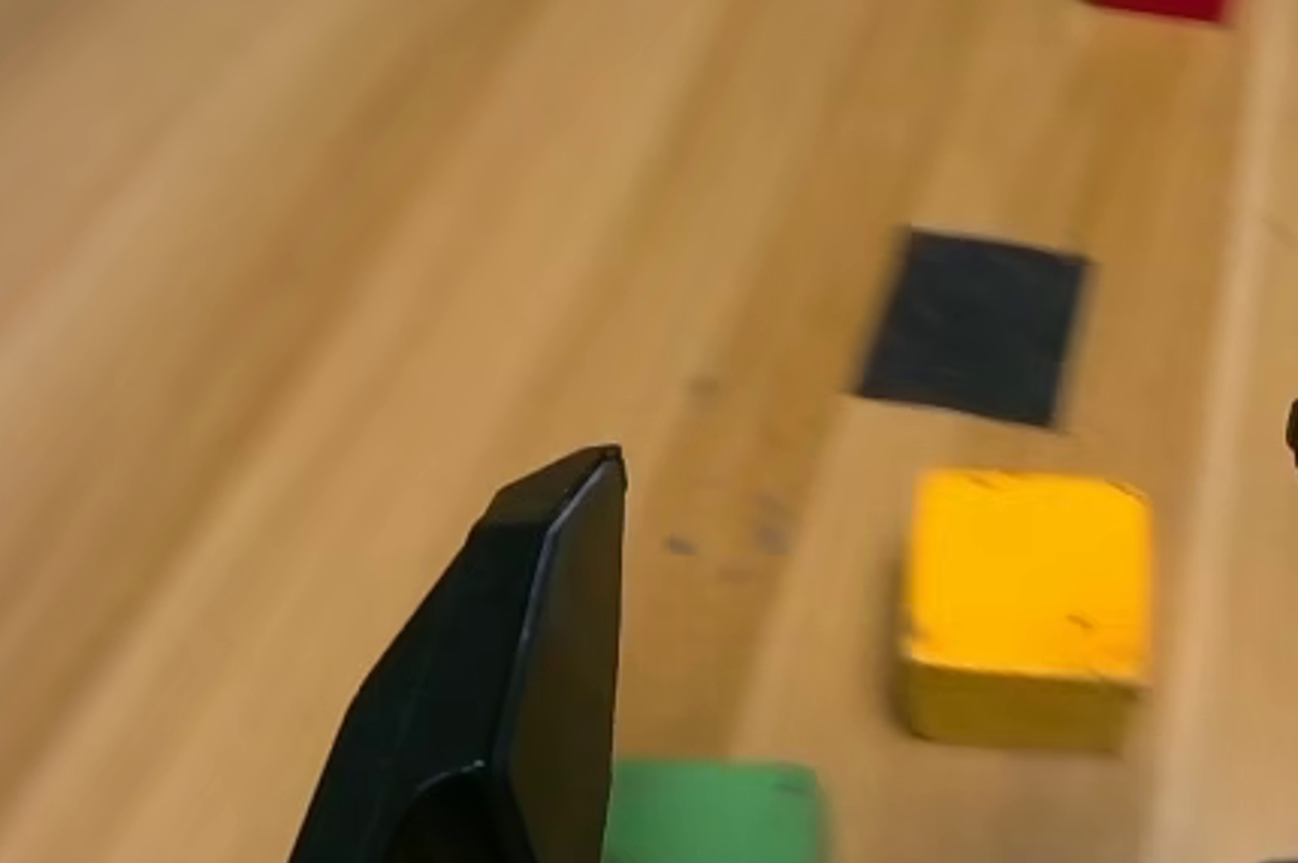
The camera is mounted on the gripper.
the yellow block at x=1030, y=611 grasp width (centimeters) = 4.3
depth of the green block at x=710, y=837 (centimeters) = 18.7
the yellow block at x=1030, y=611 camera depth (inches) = 8.1
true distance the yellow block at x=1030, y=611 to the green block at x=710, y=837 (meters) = 0.065
